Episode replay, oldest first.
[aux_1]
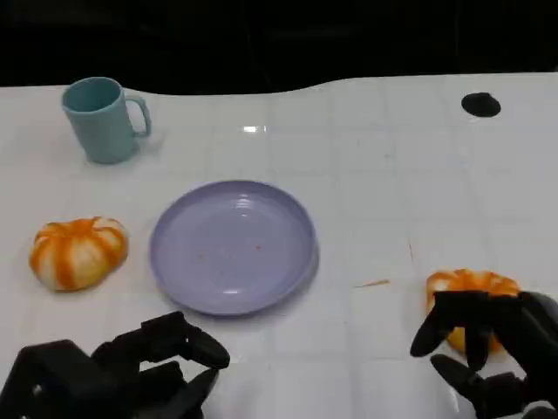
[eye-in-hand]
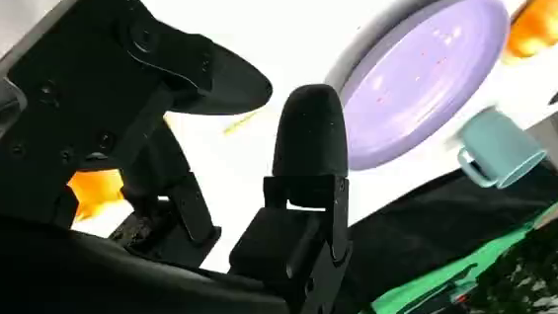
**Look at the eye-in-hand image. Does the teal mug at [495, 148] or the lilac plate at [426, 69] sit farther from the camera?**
The teal mug is farther.

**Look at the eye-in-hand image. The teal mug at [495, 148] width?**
Around 11.6 centimeters, I'd say.

